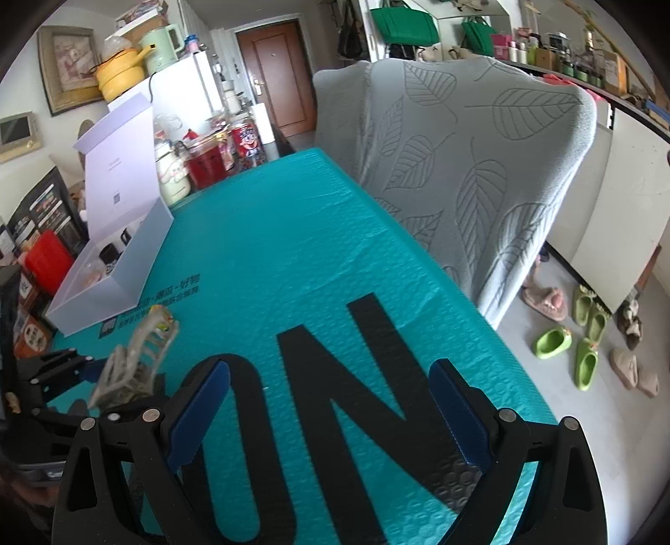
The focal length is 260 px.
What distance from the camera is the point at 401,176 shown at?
416 mm

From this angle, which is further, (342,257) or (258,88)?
(258,88)

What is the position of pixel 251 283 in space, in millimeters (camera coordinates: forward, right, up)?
(246, -76, 3)

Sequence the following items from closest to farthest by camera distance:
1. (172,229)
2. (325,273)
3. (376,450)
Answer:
(376,450), (325,273), (172,229)

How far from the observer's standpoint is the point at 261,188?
0.378 metres

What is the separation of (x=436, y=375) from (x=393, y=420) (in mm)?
53

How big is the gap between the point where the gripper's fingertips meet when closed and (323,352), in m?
0.052

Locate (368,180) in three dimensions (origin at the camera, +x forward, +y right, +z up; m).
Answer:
(0.501, 0.082, 0.221)

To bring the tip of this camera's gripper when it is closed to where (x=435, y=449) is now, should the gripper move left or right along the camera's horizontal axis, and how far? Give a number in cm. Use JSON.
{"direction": "right", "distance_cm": 5.7}

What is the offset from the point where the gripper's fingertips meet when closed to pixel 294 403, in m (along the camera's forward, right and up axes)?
(0.027, -0.024, -0.041)

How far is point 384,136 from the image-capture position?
0.430 m

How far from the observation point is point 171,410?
0.222 feet

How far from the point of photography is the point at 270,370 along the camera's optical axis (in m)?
0.178

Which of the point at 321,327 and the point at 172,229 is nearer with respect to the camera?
the point at 321,327

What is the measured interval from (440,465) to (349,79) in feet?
2.994

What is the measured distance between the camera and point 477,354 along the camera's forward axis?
0.142 m

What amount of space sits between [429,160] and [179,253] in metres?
0.405

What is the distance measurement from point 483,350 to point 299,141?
3.688m

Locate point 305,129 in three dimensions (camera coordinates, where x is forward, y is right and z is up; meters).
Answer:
(3.411, -0.358, 2.383)

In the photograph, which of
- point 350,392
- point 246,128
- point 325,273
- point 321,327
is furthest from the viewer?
point 246,128

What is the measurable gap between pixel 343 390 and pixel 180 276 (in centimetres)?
24.5

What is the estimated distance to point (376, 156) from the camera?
1.519ft

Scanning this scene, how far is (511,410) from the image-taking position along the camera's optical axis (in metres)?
0.064

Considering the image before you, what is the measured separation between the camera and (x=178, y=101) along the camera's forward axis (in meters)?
0.736

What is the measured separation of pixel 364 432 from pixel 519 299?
1211 millimetres

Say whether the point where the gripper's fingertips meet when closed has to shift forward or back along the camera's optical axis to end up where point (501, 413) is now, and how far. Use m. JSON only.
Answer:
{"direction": "back", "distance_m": 0.066}

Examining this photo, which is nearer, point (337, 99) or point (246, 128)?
point (246, 128)
